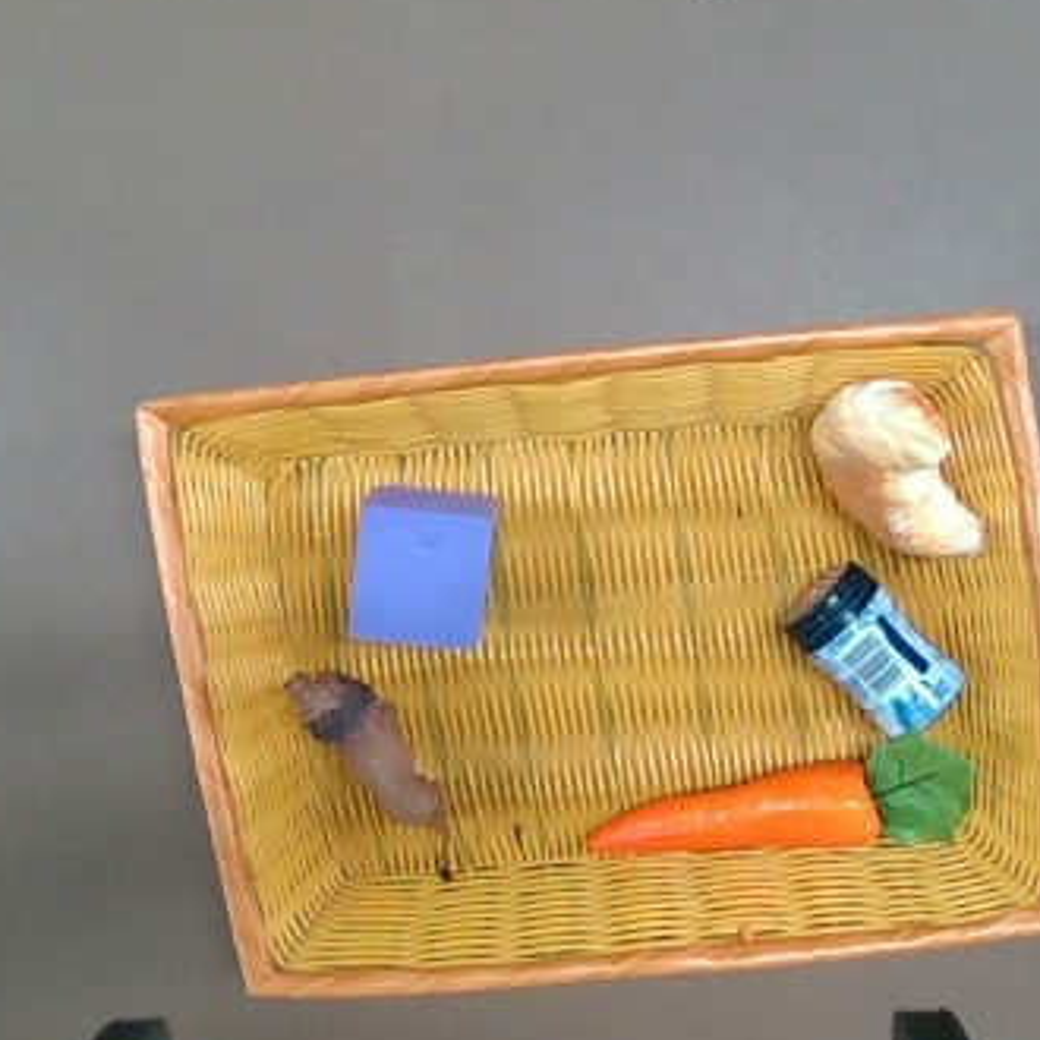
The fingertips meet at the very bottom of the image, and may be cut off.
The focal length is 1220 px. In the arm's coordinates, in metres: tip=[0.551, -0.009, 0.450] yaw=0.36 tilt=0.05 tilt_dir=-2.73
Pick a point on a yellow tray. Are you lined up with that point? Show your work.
Yellow tray: pixel (584, 382)
Going straight down, the gripper lands at: (636, 601)
Offset right in the image ≈ -0.020 m
Offset up in the image ≈ 0.105 m
Image right, in the arm's axes = (cos(yaw), sin(yaw)) = (cos(0.36), sin(0.36)) = (0.936, 0.352)
Image up, in the arm's axes = (-sin(yaw), cos(yaw)) = (-0.352, 0.936)
Move = offset right × image right + offset up × image up = -0.020 × (0.936, 0.352) + 0.105 × (-0.352, 0.936) = (-0.056, 0.091) m
Goal = tip + move = (0.551, -0.009) + (-0.056, 0.091) = (0.495, 0.082) m
Length of the move = √((-0.056)² + 0.091²) = 0.107 m
Lined up (within 0.02 m)? 0.107 ≥ 0.02, so no
